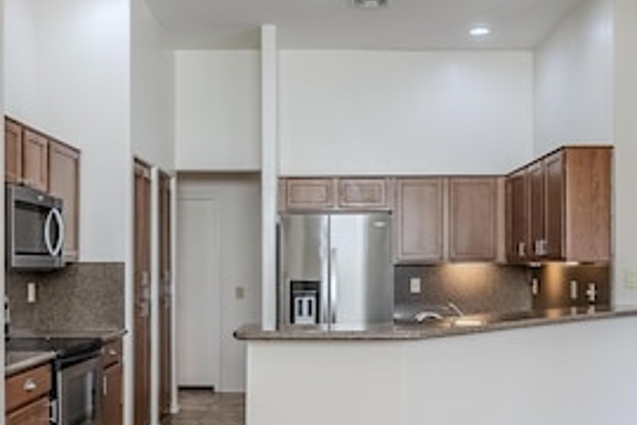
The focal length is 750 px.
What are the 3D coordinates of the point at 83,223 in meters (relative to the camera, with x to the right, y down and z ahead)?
(-1.61, 0.08, 5.15)

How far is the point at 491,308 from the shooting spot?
6.89m

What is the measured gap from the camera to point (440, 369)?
327cm

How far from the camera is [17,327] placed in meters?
4.83

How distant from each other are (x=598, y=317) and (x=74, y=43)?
3821 millimetres

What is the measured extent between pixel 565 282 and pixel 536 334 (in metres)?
2.15

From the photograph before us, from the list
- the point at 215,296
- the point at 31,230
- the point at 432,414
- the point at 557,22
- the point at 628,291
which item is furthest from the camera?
the point at 215,296

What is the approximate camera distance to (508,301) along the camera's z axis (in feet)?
22.4

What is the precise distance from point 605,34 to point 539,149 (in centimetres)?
168

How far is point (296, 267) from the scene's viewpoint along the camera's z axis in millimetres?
6313

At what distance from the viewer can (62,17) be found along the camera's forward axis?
5.24m

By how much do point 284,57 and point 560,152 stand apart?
9.15ft

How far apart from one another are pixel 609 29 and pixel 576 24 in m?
0.76

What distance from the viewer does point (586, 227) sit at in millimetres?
5004

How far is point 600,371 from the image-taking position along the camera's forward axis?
4.34m

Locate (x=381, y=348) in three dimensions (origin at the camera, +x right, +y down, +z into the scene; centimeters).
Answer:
(26, 57, 307)

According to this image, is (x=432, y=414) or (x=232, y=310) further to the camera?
(x=232, y=310)

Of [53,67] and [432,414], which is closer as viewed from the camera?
[432,414]

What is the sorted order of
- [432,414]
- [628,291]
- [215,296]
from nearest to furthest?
[432,414] → [628,291] → [215,296]

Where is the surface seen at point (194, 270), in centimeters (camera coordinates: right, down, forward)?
(-128, 61, 772)

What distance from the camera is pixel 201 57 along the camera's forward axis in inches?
274

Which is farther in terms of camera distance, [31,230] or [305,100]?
[305,100]

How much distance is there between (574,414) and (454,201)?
2.87 metres
